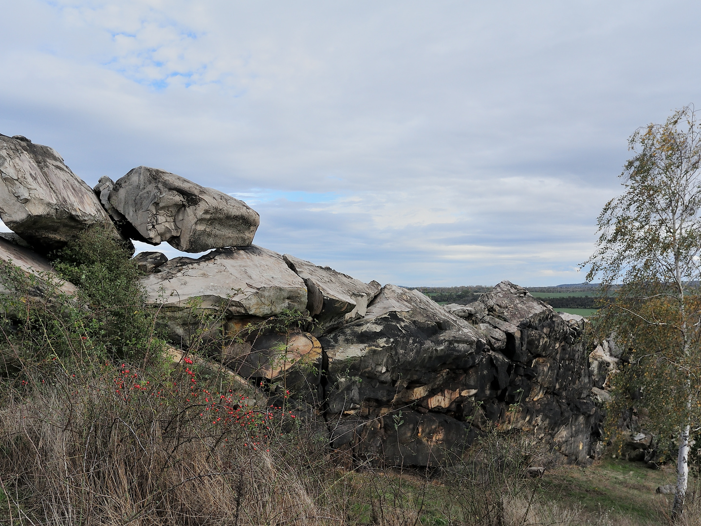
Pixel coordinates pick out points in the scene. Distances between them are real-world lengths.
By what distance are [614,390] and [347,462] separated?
475 inches

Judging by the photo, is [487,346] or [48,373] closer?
[48,373]

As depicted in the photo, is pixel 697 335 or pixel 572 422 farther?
pixel 572 422

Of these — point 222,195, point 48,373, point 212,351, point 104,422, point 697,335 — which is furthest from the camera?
point 697,335

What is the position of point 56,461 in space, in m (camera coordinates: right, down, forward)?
(-2.56, 1.73, 4.18)

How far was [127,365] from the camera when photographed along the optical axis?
6258 mm

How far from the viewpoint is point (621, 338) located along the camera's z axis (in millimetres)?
16226

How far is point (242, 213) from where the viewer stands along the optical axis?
12.1m

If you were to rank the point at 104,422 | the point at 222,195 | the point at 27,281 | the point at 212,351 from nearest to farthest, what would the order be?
the point at 104,422 < the point at 27,281 < the point at 212,351 < the point at 222,195

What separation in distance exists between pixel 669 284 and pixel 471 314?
6.52 meters

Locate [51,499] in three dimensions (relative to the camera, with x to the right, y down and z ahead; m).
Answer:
(-2.57, 2.04, 4.12)

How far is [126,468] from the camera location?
4125 mm

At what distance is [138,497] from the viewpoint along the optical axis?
13.2ft

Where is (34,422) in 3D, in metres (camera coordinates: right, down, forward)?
(-3.25, 1.63, 4.93)

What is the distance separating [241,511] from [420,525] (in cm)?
251

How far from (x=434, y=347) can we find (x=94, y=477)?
9948 mm

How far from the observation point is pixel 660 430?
48.0 ft

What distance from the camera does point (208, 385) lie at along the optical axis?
248 inches

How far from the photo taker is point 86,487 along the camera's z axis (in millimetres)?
3841

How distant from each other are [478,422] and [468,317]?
3733mm

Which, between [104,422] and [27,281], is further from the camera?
[27,281]

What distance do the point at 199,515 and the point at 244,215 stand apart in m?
9.01

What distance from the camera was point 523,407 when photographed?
17.2 metres
